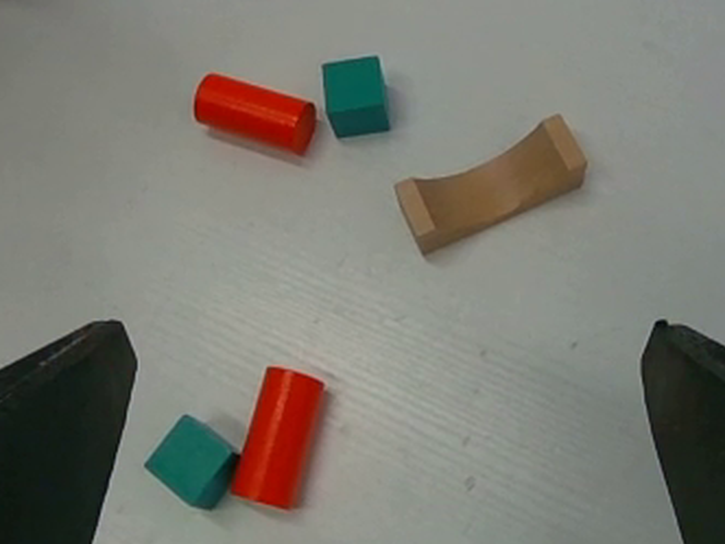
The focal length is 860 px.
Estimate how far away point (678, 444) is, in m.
0.130
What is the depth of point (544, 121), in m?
0.348
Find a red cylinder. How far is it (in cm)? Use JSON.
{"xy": [256, 110], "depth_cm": 36.8}
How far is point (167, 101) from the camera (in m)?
0.404
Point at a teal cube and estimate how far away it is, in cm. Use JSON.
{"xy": [357, 95], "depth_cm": 36.5}
